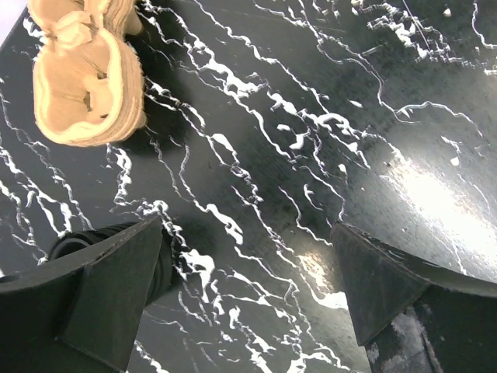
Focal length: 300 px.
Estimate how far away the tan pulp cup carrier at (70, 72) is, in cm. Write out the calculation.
Real size ≈ 10.9 cm
Edge pixels: (32, 74), (141, 70)
Size in pixels = √((141 − 32)² + (74 − 70)²) = 109 px
Distance = focal length × real size / size in pixels = 300 × 10.9 / 109 = 30.0 cm
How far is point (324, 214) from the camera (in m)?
0.28
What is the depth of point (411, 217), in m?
0.26
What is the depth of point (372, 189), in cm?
27.0
